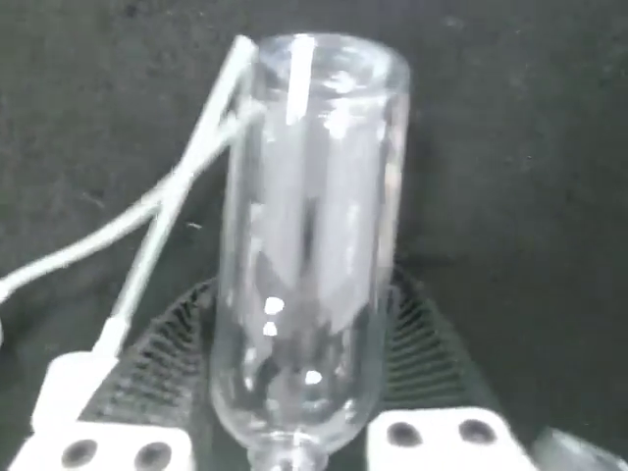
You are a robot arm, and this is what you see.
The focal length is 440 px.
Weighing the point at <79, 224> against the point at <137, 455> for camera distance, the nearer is the point at <137, 455>.
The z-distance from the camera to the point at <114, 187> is 14.3 centimetres.
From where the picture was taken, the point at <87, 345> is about 14.3 centimetres away.
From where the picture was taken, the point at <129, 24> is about 14.3 centimetres away.
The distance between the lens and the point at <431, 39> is 13.5 centimetres.
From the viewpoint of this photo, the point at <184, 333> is 12.6 centimetres away.
